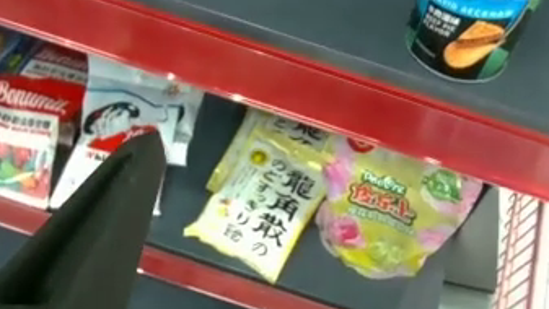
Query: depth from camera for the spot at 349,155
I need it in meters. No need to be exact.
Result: 0.57 m
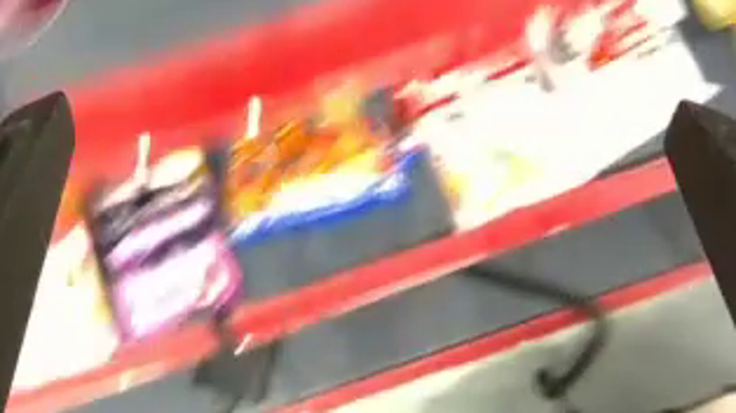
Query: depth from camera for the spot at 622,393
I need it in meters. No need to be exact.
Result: 1.15 m
